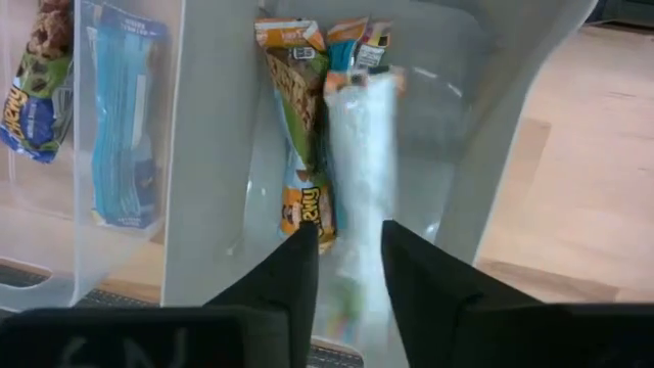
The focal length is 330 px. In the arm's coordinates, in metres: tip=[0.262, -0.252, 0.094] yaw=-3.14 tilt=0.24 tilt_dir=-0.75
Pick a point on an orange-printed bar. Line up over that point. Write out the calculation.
Orange-printed bar: pixel (297, 123)
Spot straight below the gripper: (368, 190)
Error right in the image: about -0.039 m
Error up in the image: about 0.035 m
Image right, in the arm's axes = (cos(yaw), sin(yaw)) = (cos(-3.14), sin(-3.14)) = (-1.000, -0.002)
Image up, in the arm's axes = (-sin(yaw), cos(yaw)) = (0.002, -1.000)
Move = error right * image right + error up * image up = -0.039 * (-1.000, -0.002) + 0.035 * (0.002, -1.000) = (0.039, -0.035) m
Target = tip + move = (0.262, -0.252) + (0.039, -0.035) = (0.301, -0.287) m
Length of the move = sqrt(0.039^2 + (-0.035)^2) = 0.052 m
Lined up before the move (within 0.02 m)? 0.052 >= 0.02, so no
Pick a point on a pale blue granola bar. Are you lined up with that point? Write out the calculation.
Pale blue granola bar: pixel (360, 144)
Spot straight below the gripper: (368, 190)
Error right in the image: about -0.005 m
Error up in the image: about 0.025 m
Image right, in the arm's axes = (cos(yaw), sin(yaw)) = (cos(-3.14), sin(-3.14)) = (-1.000, -0.002)
Image up, in the arm's axes = (-sin(yaw), cos(yaw)) = (0.002, -1.000)
Move = error right * image right + error up * image up = -0.005 * (-1.000, -0.002) + 0.025 * (0.002, -1.000) = (0.005, -0.025) m
Target = tip + move = (0.262, -0.252) + (0.005, -0.025) = (0.267, -0.277) m
Length of the move = sqrt(0.005^2 + (-0.025)^2) = 0.025 m
Lined up (within 0.02 m)? 0.025 >= 0.02, so no
